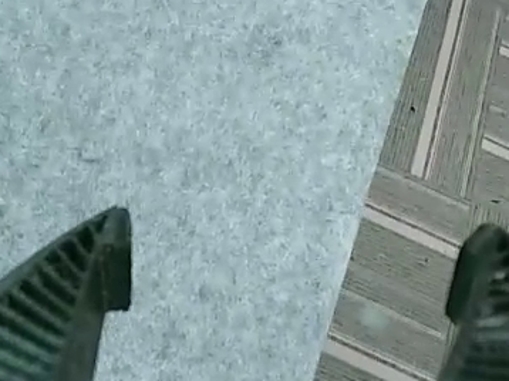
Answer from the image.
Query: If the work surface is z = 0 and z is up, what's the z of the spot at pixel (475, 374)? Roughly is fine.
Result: ~0.22 m
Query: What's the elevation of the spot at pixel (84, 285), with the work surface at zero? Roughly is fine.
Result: ~0.20 m
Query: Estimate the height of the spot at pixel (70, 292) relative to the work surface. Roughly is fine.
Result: ~0.20 m
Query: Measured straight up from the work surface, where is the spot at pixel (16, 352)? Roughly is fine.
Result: ~0.21 m
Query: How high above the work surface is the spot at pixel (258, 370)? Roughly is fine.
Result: ~0.00 m
